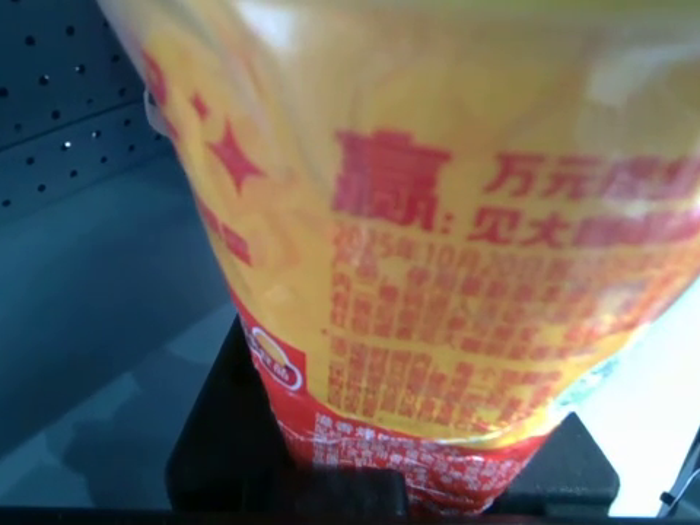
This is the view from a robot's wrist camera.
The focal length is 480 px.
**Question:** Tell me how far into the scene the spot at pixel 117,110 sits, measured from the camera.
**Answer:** 13.9 inches

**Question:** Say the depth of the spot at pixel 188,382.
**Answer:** 11.3 inches

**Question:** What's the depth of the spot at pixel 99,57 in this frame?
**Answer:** 12.5 inches

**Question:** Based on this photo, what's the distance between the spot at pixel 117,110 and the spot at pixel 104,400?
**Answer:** 8.4 inches

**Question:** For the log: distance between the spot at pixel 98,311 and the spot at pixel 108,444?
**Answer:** 3.5 inches

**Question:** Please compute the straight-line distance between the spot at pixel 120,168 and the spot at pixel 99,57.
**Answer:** 3.6 inches

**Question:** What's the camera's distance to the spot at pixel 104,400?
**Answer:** 10.6 inches

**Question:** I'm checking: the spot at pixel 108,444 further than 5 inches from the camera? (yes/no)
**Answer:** Yes

